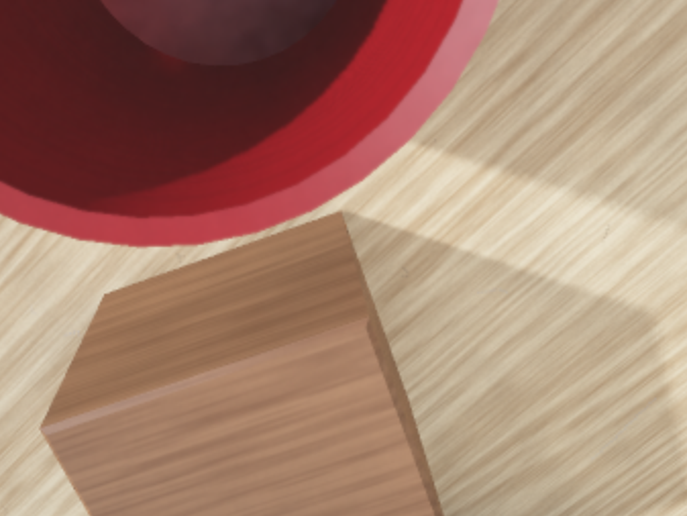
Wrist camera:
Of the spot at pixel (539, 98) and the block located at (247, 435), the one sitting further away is the spot at pixel (539, 98).
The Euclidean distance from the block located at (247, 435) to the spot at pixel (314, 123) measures 0.07 metres.
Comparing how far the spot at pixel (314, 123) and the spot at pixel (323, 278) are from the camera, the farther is the spot at pixel (323, 278).
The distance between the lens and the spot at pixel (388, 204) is 0.19 metres.
